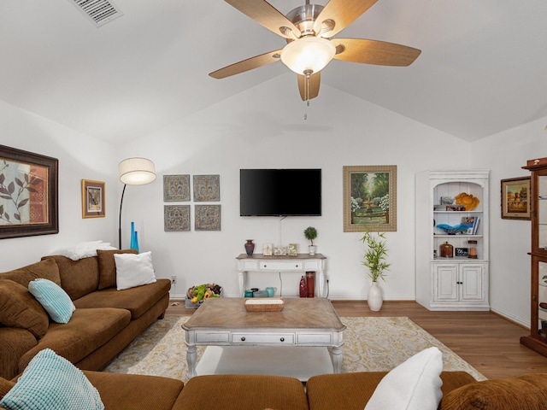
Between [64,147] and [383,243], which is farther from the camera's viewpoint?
[383,243]

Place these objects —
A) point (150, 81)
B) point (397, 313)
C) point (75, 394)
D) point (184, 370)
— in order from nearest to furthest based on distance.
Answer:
point (75, 394) → point (184, 370) → point (150, 81) → point (397, 313)

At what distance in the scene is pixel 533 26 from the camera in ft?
7.25

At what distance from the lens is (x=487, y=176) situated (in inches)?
160

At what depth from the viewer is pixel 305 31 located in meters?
1.82

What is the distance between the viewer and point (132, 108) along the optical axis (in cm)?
377

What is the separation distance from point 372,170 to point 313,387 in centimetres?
350

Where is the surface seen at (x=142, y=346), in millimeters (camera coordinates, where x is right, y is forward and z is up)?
(-1300, 3039, -1401)

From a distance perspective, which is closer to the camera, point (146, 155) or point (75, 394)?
point (75, 394)

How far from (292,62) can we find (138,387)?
196 cm

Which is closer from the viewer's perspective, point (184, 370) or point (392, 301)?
point (184, 370)

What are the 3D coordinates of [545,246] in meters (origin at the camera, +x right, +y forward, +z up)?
(2.57, 2.90, -0.39)

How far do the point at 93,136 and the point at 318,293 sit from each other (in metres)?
3.71

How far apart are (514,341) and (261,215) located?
10.5 ft

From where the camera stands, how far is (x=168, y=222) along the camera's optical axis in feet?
15.2

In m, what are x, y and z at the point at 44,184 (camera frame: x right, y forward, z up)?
(-2.42, 3.25, 0.22)

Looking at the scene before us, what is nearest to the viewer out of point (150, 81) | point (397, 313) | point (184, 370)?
point (184, 370)

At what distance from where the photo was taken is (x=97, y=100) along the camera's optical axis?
10.8 ft

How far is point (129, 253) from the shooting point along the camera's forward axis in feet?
12.5

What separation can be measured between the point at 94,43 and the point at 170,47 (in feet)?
2.13

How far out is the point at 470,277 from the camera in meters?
4.09

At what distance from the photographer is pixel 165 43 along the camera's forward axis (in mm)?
2791

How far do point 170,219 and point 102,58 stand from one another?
246 cm
